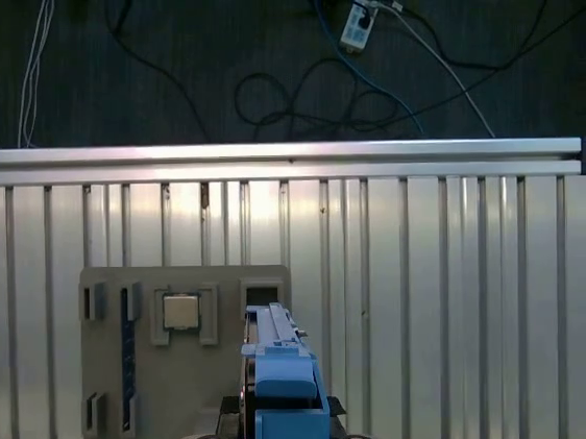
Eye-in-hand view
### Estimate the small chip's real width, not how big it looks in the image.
About 0.03 meters

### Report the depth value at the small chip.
About 0.40 meters

